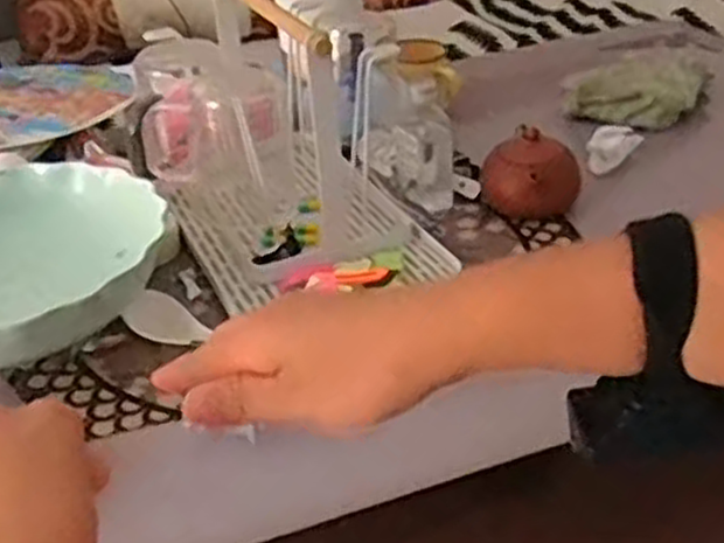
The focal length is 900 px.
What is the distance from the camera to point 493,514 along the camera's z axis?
48.1cm

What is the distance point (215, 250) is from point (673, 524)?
1.397 ft

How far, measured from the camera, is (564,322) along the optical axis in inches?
12.54

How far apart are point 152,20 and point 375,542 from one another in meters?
1.168

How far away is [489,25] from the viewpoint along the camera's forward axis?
157.1 centimetres

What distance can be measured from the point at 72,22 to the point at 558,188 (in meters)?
0.988

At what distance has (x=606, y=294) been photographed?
1.031 feet

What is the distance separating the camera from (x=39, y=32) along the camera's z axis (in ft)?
4.931

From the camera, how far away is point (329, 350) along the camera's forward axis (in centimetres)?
34.2

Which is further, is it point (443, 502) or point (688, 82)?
point (688, 82)

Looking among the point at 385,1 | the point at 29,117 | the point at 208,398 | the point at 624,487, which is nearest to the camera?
the point at 208,398

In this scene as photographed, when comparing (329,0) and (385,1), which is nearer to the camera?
(329,0)

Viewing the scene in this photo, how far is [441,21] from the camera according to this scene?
5.204ft

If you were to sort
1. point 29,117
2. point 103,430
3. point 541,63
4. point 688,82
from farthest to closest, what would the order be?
point 541,63 → point 688,82 → point 29,117 → point 103,430

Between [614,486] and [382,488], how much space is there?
122 millimetres

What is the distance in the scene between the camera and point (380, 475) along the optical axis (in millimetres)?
485

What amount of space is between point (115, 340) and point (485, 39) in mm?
1040

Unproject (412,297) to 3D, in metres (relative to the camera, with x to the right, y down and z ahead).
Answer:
(0.019, 0.010, 0.335)

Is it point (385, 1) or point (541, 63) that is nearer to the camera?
point (541, 63)

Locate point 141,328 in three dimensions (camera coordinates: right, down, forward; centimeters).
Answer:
(-16.1, 4.2, 66.0)

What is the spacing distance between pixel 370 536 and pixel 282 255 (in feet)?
0.958

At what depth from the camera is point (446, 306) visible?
1.074 ft

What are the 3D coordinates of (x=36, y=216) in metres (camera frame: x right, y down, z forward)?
(-0.257, -0.043, 0.714)
